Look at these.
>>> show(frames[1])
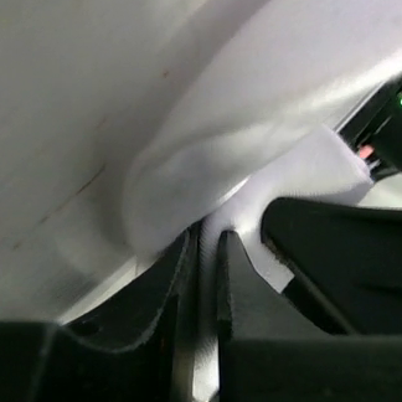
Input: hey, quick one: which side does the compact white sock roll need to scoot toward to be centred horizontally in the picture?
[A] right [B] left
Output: [B] left
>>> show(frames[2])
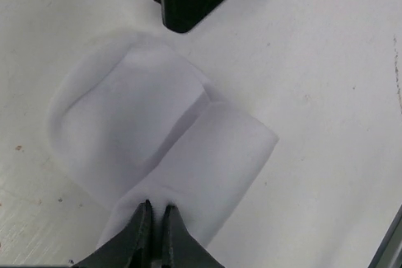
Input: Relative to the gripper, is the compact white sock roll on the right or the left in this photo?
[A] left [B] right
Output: [A] left
